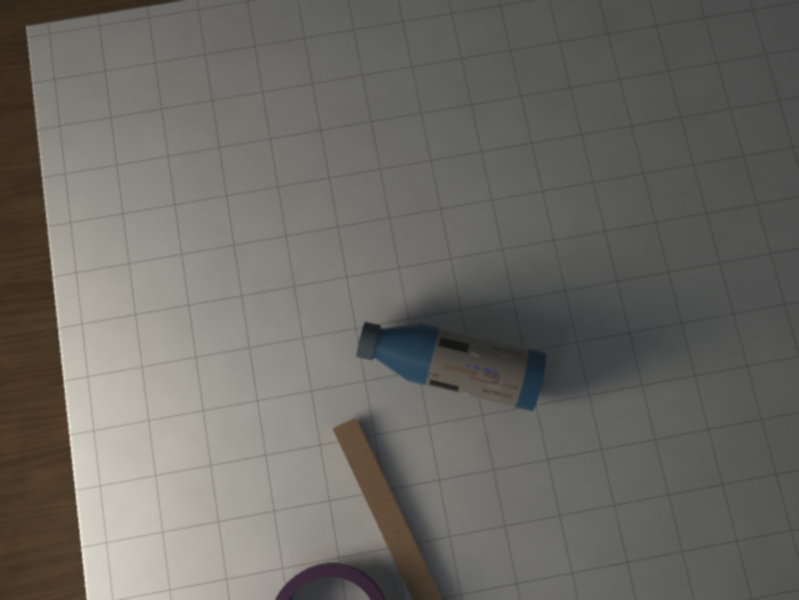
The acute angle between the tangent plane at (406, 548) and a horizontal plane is 0°.
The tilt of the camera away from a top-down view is 12°.
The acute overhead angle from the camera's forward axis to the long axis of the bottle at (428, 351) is 78°.
